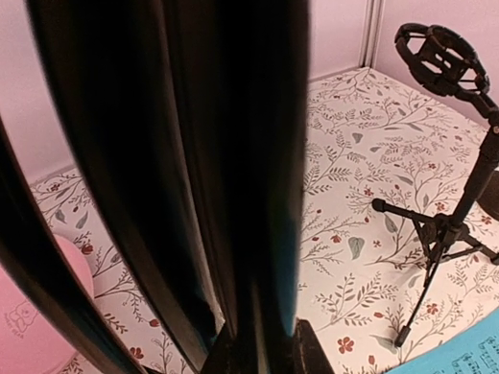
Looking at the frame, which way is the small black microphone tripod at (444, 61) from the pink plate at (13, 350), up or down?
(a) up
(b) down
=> a
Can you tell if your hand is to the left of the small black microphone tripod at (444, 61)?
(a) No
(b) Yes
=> b
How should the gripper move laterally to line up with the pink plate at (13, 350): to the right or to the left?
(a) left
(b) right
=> a
